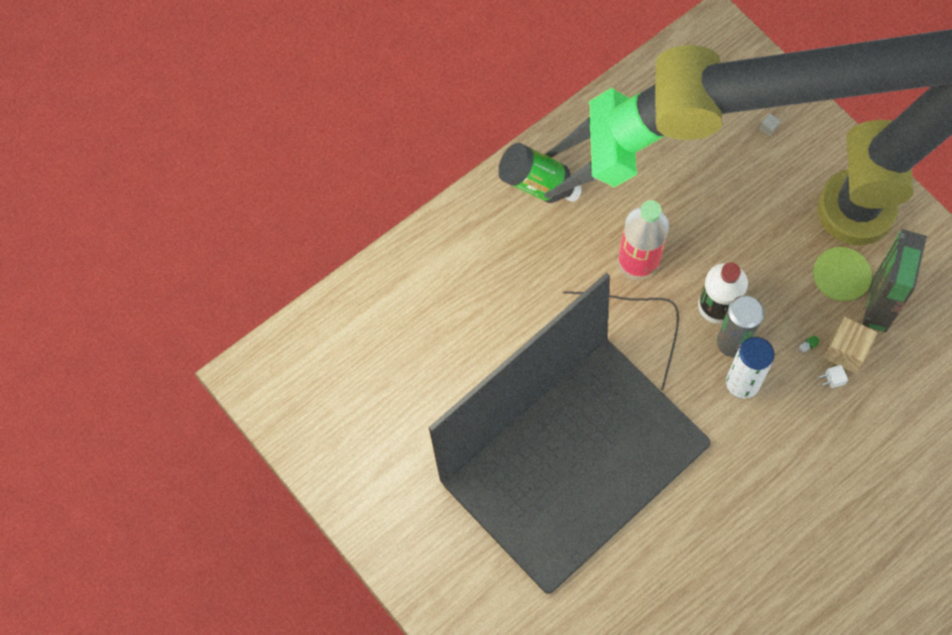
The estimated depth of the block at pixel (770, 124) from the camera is 2.68 m.
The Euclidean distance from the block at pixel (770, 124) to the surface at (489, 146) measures 1.12 m.
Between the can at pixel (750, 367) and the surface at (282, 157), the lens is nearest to the can at pixel (750, 367).
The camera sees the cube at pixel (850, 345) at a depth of 2.50 m.
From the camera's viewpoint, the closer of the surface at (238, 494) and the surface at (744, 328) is the surface at (744, 328).
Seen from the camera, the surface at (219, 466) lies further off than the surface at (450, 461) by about 1.01 m.
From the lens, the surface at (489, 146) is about 3.70 m away.
